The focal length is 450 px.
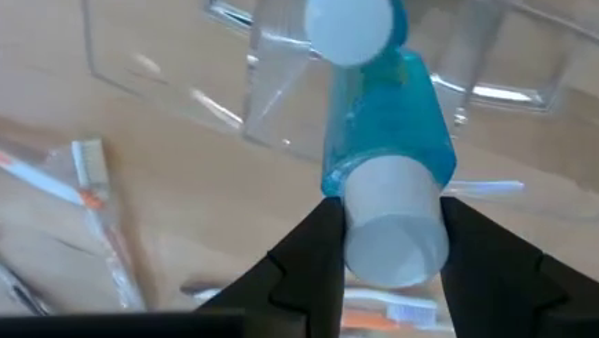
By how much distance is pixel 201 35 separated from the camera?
0.751ft

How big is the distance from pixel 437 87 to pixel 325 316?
161mm

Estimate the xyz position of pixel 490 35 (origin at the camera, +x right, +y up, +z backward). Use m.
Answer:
(0.085, 0.059, -0.187)

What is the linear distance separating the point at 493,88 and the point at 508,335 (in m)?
0.16

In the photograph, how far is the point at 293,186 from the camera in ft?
0.88

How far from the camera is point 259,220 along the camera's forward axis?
0.952 ft

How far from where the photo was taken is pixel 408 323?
11.99 inches

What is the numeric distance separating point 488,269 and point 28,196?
0.35 meters

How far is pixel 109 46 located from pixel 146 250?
152 millimetres

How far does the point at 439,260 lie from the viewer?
90mm

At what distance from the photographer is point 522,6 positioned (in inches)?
6.95

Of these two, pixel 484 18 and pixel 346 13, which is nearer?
pixel 346 13

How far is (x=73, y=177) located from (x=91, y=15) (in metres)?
0.10

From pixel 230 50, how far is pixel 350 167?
14.6cm

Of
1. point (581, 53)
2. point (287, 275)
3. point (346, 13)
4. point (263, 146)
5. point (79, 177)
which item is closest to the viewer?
point (287, 275)

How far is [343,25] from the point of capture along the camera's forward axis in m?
0.12

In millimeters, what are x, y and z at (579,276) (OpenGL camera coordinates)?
(42, -16, -64)

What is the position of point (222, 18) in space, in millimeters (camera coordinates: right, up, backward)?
(-37, 74, -221)

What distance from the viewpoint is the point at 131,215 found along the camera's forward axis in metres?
0.32

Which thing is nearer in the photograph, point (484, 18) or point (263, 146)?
point (484, 18)

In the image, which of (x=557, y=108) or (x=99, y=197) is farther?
(x=99, y=197)

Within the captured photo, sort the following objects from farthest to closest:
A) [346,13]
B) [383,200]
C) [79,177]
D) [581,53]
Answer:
1. [79,177]
2. [581,53]
3. [346,13]
4. [383,200]

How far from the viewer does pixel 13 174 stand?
33.0cm
